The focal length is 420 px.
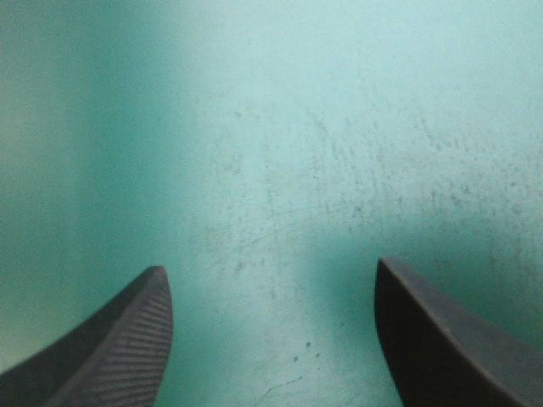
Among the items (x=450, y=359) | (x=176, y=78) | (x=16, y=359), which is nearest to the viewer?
(x=450, y=359)

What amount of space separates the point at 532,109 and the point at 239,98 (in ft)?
0.969

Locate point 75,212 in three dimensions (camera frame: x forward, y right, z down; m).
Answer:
(0.330, -0.151, 0.023)

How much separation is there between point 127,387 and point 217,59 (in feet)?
1.144

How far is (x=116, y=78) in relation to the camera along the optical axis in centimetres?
37.6

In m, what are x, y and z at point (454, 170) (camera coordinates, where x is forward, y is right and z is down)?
(0.393, 0.173, -0.012)

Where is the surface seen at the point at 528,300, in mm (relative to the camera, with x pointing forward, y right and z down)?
(363, 223, 101)

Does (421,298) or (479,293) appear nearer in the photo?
(421,298)

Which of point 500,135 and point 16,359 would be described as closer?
point 16,359

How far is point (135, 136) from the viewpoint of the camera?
359mm

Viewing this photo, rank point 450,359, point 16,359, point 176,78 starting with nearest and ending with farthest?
point 450,359 → point 16,359 → point 176,78

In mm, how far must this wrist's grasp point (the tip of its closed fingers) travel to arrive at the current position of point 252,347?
217

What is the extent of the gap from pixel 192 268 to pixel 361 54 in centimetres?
26.5

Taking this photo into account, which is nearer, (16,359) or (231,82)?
(16,359)

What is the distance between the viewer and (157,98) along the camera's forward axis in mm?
375

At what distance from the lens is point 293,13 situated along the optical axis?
0.427m

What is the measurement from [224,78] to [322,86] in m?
0.094

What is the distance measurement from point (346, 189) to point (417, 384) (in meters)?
0.283

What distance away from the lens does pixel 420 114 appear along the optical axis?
0.408 metres

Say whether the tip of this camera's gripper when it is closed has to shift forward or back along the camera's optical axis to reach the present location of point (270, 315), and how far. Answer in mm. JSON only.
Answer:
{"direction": "forward", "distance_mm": 206}

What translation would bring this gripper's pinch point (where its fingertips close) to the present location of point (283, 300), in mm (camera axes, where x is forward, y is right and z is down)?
(211, 11, 62)

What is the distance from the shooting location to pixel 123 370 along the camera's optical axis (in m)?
0.085

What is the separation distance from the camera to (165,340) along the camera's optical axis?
4.47 inches

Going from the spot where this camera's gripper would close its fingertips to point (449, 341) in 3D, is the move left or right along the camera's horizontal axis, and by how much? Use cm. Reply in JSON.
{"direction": "right", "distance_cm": 3.1}

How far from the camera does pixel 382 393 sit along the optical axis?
1.051 feet

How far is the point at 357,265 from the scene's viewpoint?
350mm

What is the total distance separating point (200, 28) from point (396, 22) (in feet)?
0.665
